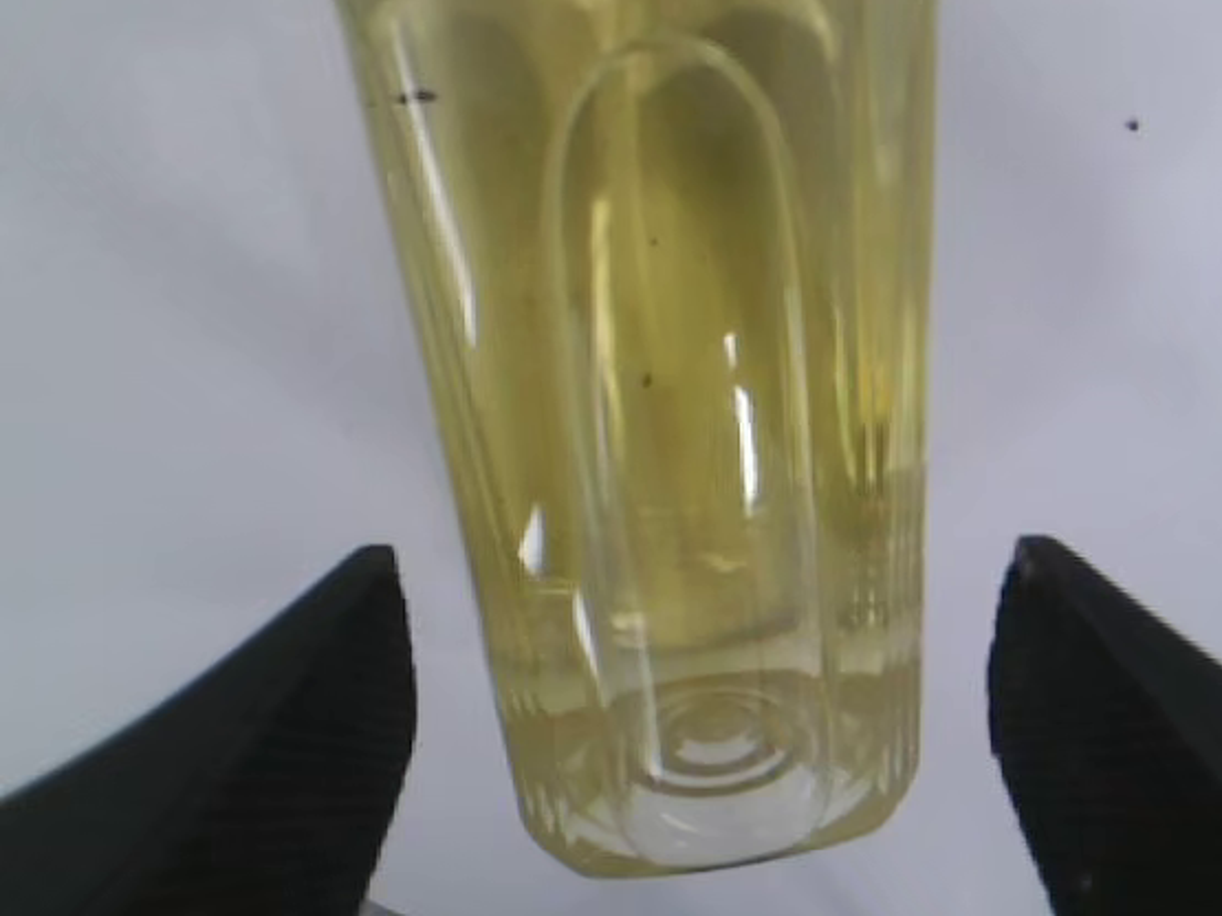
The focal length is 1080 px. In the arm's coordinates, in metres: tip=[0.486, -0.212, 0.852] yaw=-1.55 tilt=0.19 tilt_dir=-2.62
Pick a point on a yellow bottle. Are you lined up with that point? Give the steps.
Yellow bottle: pixel (648, 73)
Spot straight below the gripper: (655, 287)
Error right in the image ≈ -0.001 m
Error up in the image ≈ 0.037 m
Image right, in the arm's axes = (cos(yaw), sin(yaw)) = (cos(-1.55), sin(-1.55)) = (0.021, -1.000)
Image up, in the arm's axes = (-sin(yaw), cos(yaw)) = (1.000, 0.021)
Move = error right * image right + error up * image up = -0.001 * (0.021, -1.000) + 0.037 * (1.000, 0.021) = (0.037, 0.002) m
Goal = tip + move = (0.486, -0.212) + (0.037, 0.002) = (0.523, -0.210) m
Length of the move = sqrt(0.037^2 + 0.002^2) = 0.037 m
Lined up (within 0.02 m)? 0.037 >= 0.02, so no
